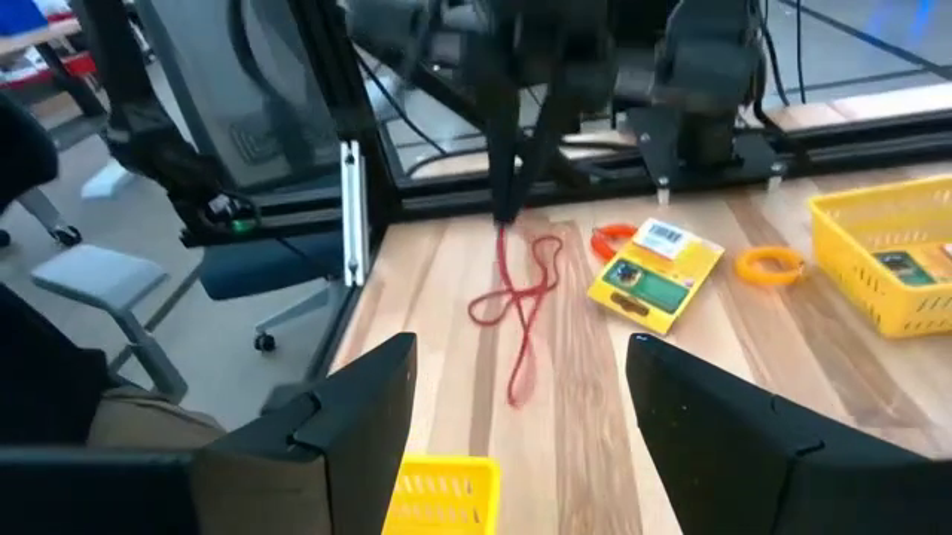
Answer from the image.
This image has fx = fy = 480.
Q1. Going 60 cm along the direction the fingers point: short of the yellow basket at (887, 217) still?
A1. no

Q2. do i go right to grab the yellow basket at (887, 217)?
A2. yes

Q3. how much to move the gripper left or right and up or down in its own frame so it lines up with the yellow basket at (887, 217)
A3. right: 30.8 cm / down: 3.7 cm

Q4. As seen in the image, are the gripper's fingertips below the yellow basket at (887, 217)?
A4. yes

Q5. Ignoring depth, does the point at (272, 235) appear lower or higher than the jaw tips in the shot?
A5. higher

